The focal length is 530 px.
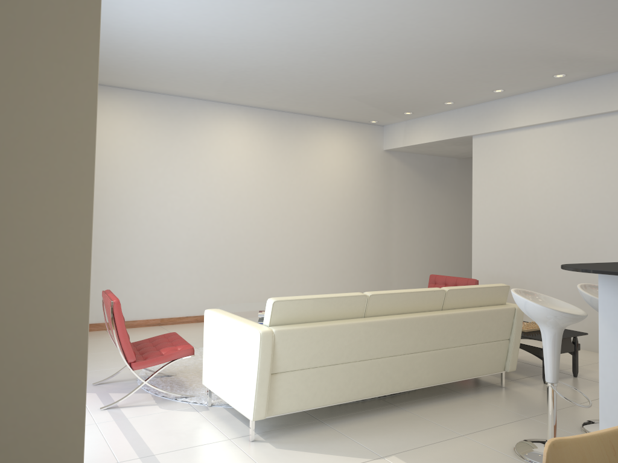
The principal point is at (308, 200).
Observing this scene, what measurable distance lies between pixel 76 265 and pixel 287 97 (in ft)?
20.9

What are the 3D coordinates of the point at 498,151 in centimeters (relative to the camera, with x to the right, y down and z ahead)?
(264, -67, 744)

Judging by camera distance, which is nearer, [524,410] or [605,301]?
[605,301]

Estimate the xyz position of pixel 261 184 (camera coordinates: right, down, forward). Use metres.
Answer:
(-0.73, -0.24, 8.16)

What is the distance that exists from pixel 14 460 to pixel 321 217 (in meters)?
7.49

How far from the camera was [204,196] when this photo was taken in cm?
768

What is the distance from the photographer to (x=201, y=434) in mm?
3556

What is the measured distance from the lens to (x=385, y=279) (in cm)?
938

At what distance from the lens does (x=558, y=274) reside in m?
6.60

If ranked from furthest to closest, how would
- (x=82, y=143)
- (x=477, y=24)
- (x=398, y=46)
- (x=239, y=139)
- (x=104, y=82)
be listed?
1. (x=239, y=139)
2. (x=104, y=82)
3. (x=398, y=46)
4. (x=477, y=24)
5. (x=82, y=143)

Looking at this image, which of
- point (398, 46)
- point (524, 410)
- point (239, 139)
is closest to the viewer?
point (524, 410)

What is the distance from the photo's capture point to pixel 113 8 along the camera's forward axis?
4.48m

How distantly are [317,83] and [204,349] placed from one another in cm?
381

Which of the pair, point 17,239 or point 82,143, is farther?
point 82,143

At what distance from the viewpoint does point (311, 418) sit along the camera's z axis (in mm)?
3882

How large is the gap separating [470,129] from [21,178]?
23.7 ft

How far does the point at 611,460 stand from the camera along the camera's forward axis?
1389mm

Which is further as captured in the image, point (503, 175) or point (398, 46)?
point (503, 175)

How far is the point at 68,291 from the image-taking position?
1.36 m

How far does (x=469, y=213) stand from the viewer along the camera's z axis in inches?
415

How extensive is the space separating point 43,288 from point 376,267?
8.22 m

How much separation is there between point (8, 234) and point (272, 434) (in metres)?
2.76

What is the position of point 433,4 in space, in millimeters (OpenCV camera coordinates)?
(995, -1570, 4286)
